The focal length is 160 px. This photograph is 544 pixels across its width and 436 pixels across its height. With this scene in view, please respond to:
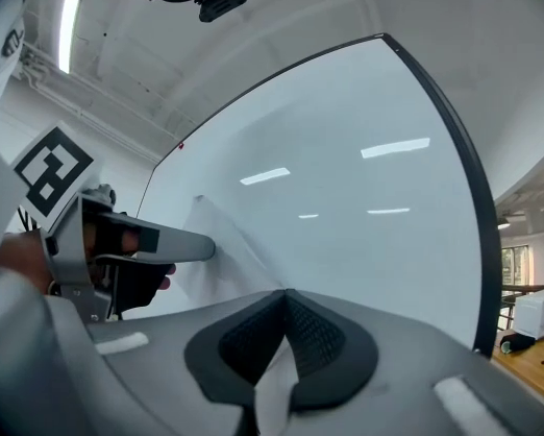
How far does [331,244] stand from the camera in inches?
5.07

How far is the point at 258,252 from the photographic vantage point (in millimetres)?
172

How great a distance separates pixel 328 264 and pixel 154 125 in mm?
3536

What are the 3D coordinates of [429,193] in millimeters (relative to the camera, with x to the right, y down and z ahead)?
(125, -18, 89)

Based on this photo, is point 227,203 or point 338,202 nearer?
point 338,202

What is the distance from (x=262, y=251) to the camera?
170 mm

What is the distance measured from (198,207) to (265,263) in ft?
0.63

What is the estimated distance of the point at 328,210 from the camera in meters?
0.14

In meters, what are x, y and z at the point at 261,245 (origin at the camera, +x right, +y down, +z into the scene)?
(-0.012, 0.030, 0.173)

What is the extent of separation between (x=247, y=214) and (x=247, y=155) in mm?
104

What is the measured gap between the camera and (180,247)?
0.446 feet

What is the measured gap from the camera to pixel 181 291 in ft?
0.81

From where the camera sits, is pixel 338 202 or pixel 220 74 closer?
pixel 338 202

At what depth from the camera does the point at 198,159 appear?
14.74 inches

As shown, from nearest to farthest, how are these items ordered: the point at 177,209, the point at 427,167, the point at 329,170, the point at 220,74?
the point at 427,167 < the point at 329,170 < the point at 177,209 < the point at 220,74

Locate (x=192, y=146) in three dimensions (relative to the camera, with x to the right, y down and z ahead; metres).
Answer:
(-0.259, -0.225, 0.453)

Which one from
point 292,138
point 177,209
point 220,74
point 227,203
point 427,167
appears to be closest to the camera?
point 427,167

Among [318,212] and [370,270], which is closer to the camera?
[370,270]

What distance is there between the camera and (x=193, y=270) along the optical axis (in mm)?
240

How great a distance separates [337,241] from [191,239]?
0.441ft

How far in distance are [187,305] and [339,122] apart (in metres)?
0.34

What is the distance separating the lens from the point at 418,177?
0.10 metres

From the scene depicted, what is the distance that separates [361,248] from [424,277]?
0.05 m
